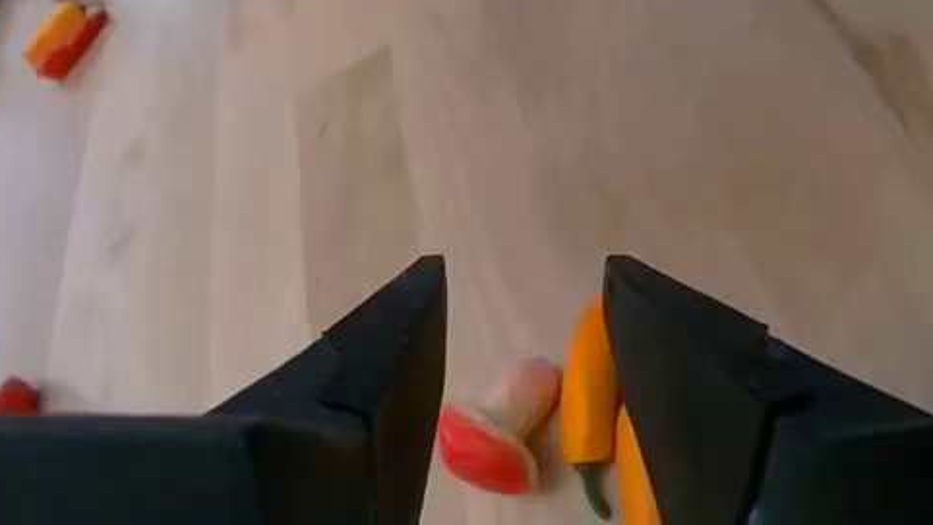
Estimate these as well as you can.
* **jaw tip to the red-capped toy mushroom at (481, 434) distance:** 5.5 cm
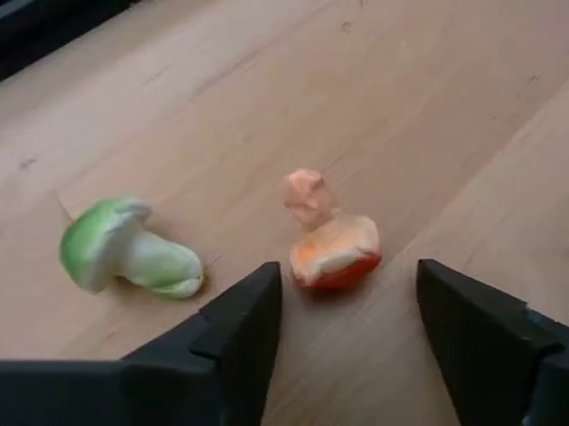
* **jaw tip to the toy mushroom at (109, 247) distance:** 6.2 cm
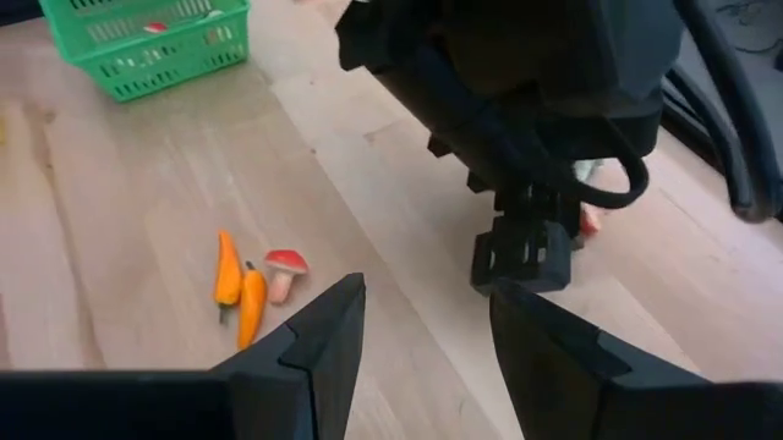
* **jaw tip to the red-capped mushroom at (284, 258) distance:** 17.3 cm
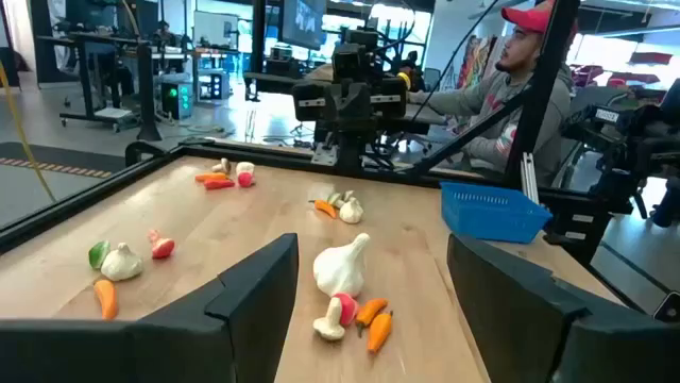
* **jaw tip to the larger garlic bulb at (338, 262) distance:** 25.3 cm
